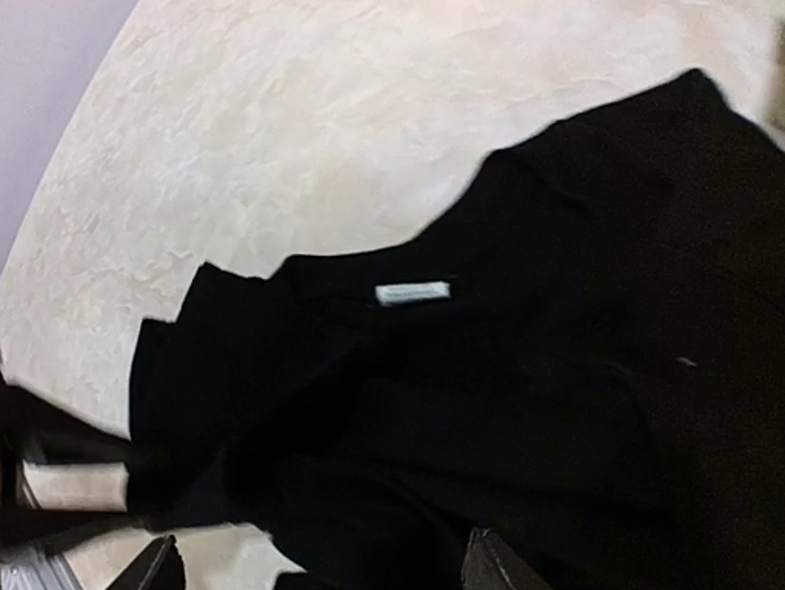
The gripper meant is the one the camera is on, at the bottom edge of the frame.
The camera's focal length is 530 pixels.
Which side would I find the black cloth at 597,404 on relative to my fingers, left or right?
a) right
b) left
a)
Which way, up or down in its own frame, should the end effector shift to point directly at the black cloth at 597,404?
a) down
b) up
a)
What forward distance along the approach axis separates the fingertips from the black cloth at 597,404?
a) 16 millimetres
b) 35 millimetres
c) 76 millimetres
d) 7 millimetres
c)
